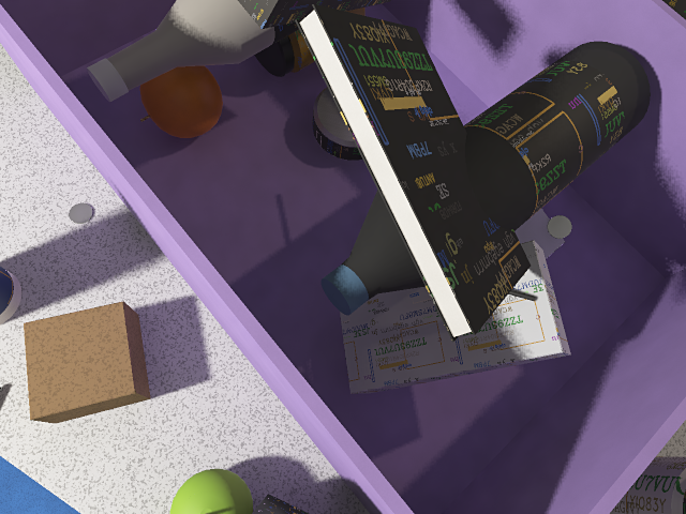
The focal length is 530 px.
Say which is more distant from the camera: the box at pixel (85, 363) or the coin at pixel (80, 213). The coin.
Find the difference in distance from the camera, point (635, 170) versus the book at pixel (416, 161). Looks like 209 millimeters.
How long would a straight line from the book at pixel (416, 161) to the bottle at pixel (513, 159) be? The distance is about 101 millimeters.
